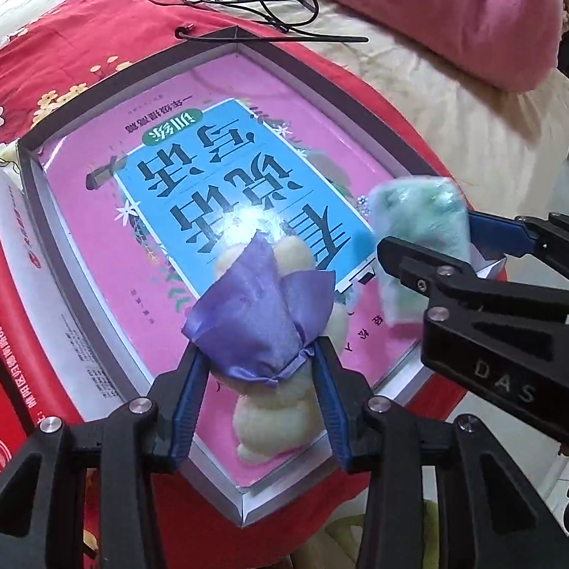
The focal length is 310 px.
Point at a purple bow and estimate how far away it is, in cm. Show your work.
Position in the image: (254, 322)
Endpoints: (210, 287), (311, 341)
Apparent size = √((311 - 210)² + (341 - 287)²) = 115 px
Real size ≈ 4.0 cm
Distance from the camera = focal length × real size / apparent size = 310 × 4.0 / 115 = 10.8 cm
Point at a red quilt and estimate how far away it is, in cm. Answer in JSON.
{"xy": [105, 28], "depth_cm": 28.4}
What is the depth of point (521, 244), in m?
0.12
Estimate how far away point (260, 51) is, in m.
0.23
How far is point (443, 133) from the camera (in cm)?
24.0
